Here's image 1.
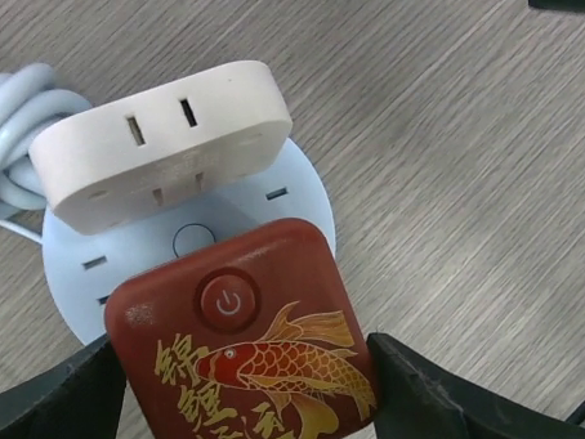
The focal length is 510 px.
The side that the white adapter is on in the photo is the left.
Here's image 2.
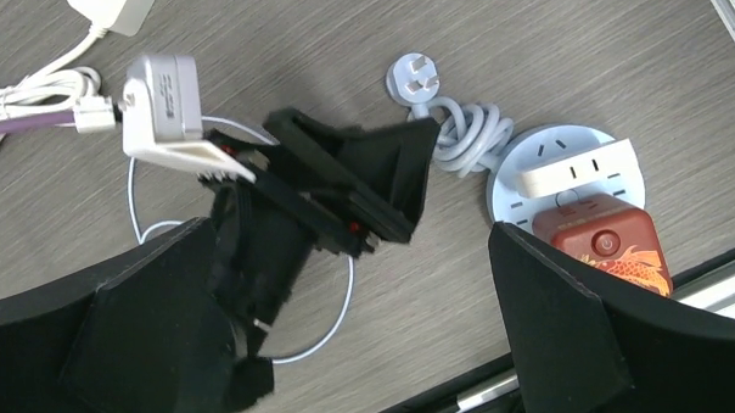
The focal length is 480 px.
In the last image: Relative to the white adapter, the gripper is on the left.
